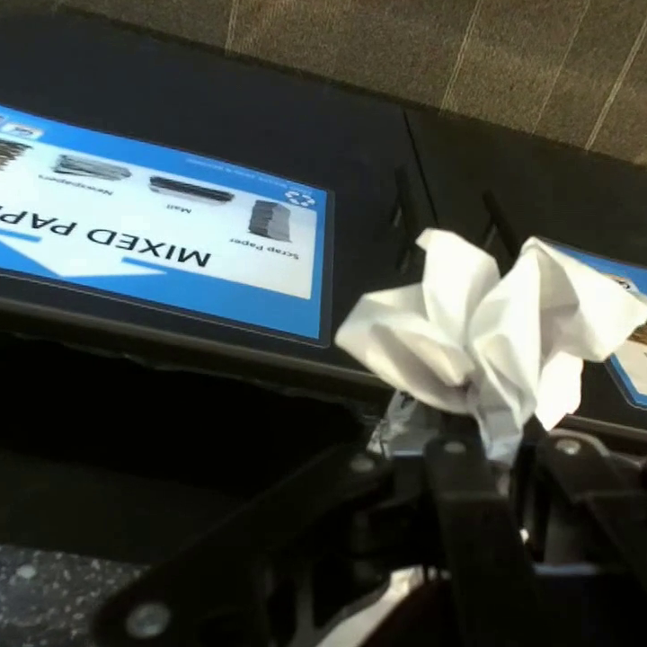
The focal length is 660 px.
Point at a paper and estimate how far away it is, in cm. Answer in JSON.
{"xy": [495, 333], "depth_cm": 13.7}
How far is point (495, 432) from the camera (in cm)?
14.0
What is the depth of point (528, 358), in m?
0.136
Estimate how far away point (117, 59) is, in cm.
68.2
